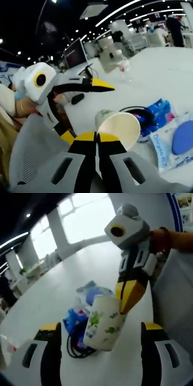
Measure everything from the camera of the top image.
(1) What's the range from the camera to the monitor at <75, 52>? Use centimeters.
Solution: 67.5 cm, roughly.
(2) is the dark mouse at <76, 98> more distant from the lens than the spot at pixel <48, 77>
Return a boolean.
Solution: True
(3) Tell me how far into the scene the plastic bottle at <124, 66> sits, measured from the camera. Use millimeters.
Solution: Looks like 389 mm.
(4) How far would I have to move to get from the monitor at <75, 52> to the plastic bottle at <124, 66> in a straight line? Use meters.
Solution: Around 0.500 m.
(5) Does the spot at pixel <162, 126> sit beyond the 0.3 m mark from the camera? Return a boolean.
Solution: False
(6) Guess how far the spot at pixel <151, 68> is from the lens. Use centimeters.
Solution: Approximately 43.0 cm.
